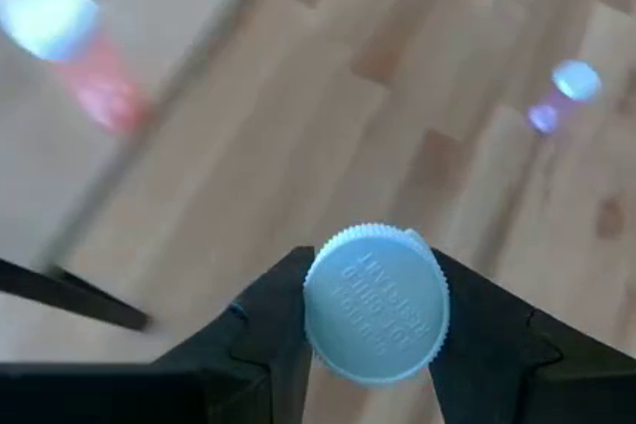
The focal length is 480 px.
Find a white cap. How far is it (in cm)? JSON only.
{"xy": [374, 306], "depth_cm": 8.3}
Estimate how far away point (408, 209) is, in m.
0.36
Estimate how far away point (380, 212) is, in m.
0.36
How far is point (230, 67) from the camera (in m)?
0.40
